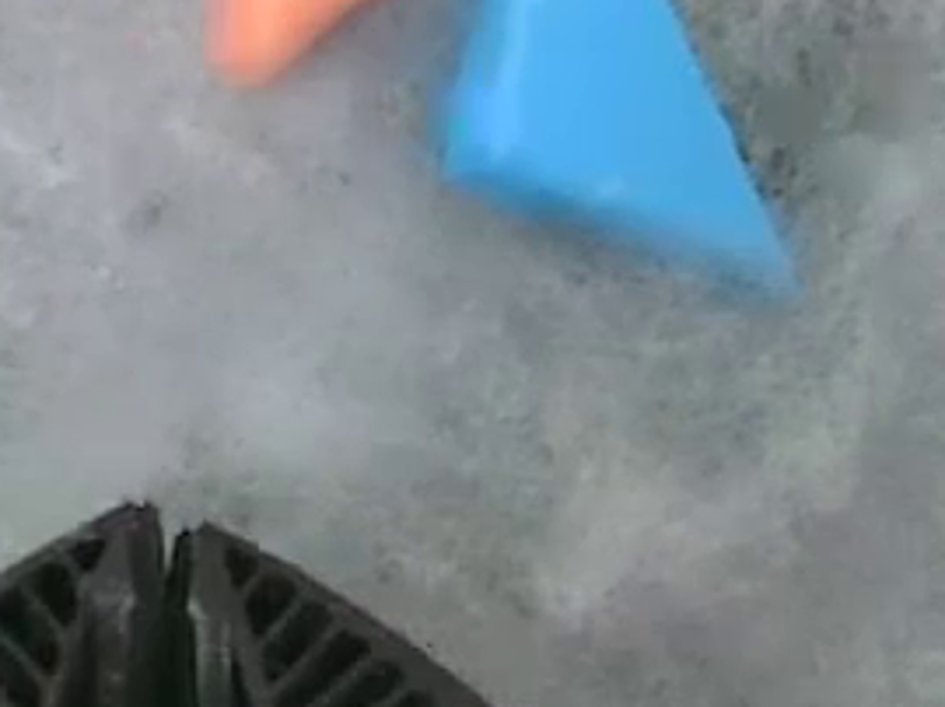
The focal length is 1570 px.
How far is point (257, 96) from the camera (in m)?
0.133
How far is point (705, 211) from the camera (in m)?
0.135
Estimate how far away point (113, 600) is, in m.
0.114
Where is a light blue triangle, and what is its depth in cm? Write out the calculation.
Position in the image: (575, 85)
Edges: (443, 158), (691, 44)
Size in the image = √((691 − 443)² + (158 − 44)²) = 273 px
Physical size ≈ 2.4 cm
Depth = focal length × physical size ÷ size in the image = 1570 × 2.4 ÷ 273 = 13.8 cm
